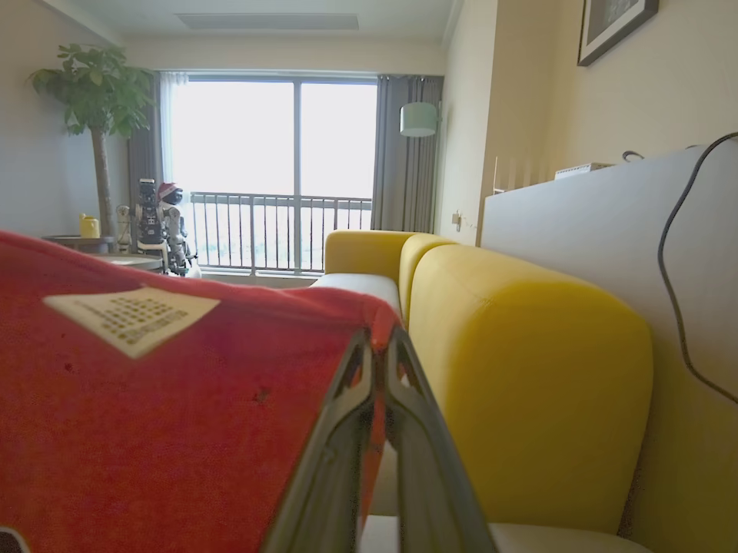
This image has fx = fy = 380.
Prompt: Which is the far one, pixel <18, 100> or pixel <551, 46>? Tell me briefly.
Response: Pixel <18, 100> is deeper.

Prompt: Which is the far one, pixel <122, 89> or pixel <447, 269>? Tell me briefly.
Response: Pixel <122, 89> is deeper.

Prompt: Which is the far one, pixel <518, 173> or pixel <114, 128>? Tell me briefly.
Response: Pixel <114, 128> is deeper.

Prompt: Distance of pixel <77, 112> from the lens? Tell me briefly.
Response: About 3.08 metres.

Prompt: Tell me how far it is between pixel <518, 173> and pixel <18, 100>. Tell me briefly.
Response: They're about 3.52 metres apart.

